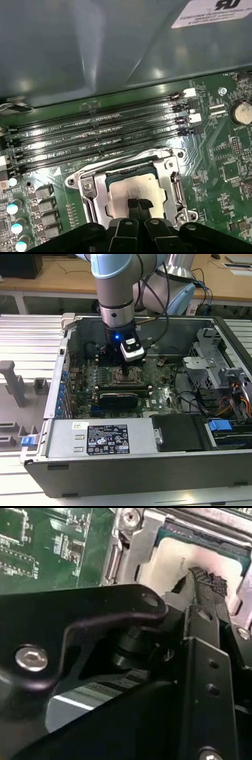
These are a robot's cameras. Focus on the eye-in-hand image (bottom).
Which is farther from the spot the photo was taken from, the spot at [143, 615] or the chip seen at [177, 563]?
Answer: The chip seen at [177, 563].
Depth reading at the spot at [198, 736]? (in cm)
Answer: Approx. 6.7 centimetres.
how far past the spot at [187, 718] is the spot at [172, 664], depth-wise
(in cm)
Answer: Approx. 2.8 centimetres.
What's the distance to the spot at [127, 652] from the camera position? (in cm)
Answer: Approx. 10.6 centimetres.
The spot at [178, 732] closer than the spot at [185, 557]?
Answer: Yep.
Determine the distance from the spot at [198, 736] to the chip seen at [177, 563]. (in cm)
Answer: Approx. 10.7 centimetres.
